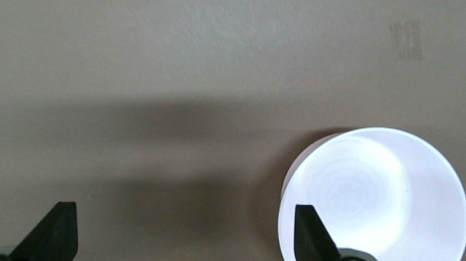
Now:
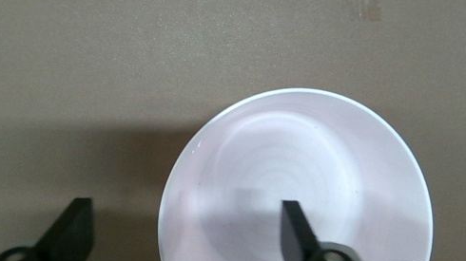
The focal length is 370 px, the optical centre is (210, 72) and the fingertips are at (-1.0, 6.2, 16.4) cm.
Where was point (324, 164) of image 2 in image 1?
[384, 173]
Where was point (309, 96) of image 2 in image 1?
[381, 132]
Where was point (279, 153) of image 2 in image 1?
[350, 165]
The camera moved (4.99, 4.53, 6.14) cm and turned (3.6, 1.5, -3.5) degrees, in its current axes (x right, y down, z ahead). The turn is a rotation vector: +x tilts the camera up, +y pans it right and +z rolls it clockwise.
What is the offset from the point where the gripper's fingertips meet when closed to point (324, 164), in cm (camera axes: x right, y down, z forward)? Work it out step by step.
Match in image 1: (384, 173)
Lens distortion: small
Without the rotation = (384, 173) rotated by (-3.6, -1.5, 3.5) degrees = (368, 207)
Parallax in x = 368 − 324 = 44 px
Pixels from centre = 368 − 210 = 158 px
Depth = (focal length × move right − pixels from centre × move ahead) / parallax = (370 × 4.99 − 158 × 6.14) / 44 = (1846.3 − 970.12) / 44 = 876.18 / 44 = 19.9 cm
Right of the camera = (x − centre x) × depth / focal length = (324 − 210) × 19.9 / 370 = 6.1 cm
Down from the camera = (y − centre y) × depth / focal length = (164 − 72) × 19.9 / 370 = 4.9 cm
Offset = (right, down, depth) − fingertips = (6.1, 4.9, 19.9) − (-1.0, 6.2, 16.4) = (7.1, -1.3, 3.5) cm
Between the fingers? no
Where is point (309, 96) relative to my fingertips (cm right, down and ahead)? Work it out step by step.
Match in image 1: (381, 132)
Lens distortion: small
Without the rotation = (381, 132) rotated by (-3.6, -1.5, 3.5) degrees = (367, 165)
Parallax in y = 165 − 96 = 69 px
Pixels from centre = 165 − 72 = 93 px
Depth = (focal length × move down − pixels from centre × move ahead) / parallax = (370 × 4.53 − 93 × 6.14) / 69 = (1676.1 − 571.02) / 69 = 1105.08 / 69 = 16.0 cm
Right of the camera = (x − centre x) × depth / focal length = (309 − 210) × 16.0 / 370 = 4.3 cm
Down from the camera = (y − centre y) × depth / focal length = (96 − 72) × 16.0 / 370 = 1.0 cm
Offset = (right, down, depth) − fingertips = (4.3, 1.0, 16.0) − (-1.0, 6.2, 16.4) = (5.3, -5.2, -0.4) cm
Between the fingers? no
